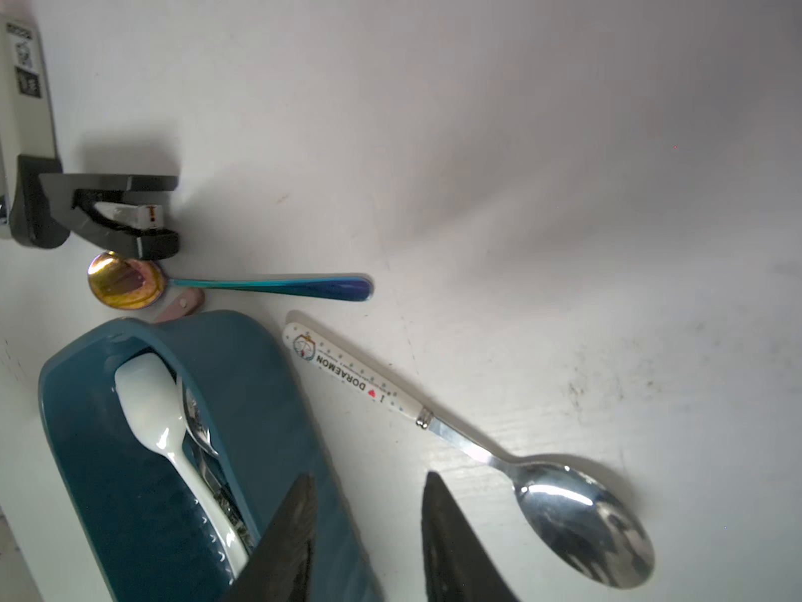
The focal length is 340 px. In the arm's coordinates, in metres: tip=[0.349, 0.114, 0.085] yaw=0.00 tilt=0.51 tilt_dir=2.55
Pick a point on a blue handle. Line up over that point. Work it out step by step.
Blue handle: pixel (343, 287)
Spot straight below the gripper: (424, 385)
Gap right in the picture ≈ -0.041 m
Gap up in the picture ≈ 0.042 m
Picture right, in the arm's axes = (cos(yaw), sin(yaw)) = (cos(0.00), sin(0.00)) = (1.000, 0.000)
Picture up, in the arm's axes = (-sin(yaw), cos(yaw)) = (0.000, 1.000)
Move = gap right × picture right + gap up × picture up = -0.041 × (1.000, 0.000) + 0.042 × (0.000, 1.000) = (-0.041, 0.042) m
Target = tip + move = (0.349, 0.114) + (-0.041, 0.042) = (0.308, 0.156) m
Distance to move = √((-0.041)² + 0.042²) = 0.059 m
Lined up to begin with (within 0.02 m)? 0.059 ≥ 0.02, so no
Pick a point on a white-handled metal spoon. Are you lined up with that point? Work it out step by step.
White-handled metal spoon: pixel (584, 523)
Spot straight below the gripper: (424, 385)
Gap right in the picture ≈ 0.068 m
Gap up in the picture ≈ -0.041 m
Picture right, in the arm's axes = (cos(yaw), sin(yaw)) = (cos(0.00), sin(0.00)) = (1.000, 0.000)
Picture up, in the arm's axes = (-sin(yaw), cos(yaw)) = (0.000, 1.000)
Move = gap right × picture right + gap up × picture up = 0.068 × (1.000, 0.000) + (-0.041) × (0.000, 1.000) = (0.068, -0.041) m
Target = tip + move = (0.349, 0.114) + (0.068, -0.041) = (0.417, 0.073) m
Distance to move = √(0.068² + (-0.041)²) = 0.079 m
Lined up (within 0.02 m)? 0.079 ≥ 0.02, so no
